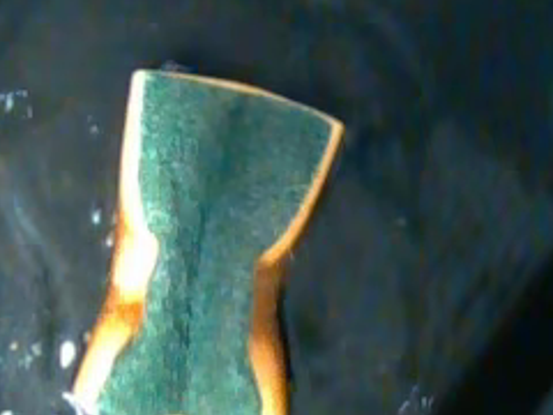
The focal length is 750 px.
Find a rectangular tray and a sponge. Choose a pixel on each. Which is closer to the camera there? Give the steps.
Rectangular tray: at (540, 28), depth ~ 22.0 cm
Sponge: at (229, 148), depth ~ 19.6 cm
Comparison: 19.6 < 22.0
Closer to the camera: sponge
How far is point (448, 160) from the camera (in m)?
0.222
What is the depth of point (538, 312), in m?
0.222
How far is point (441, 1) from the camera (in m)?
0.218
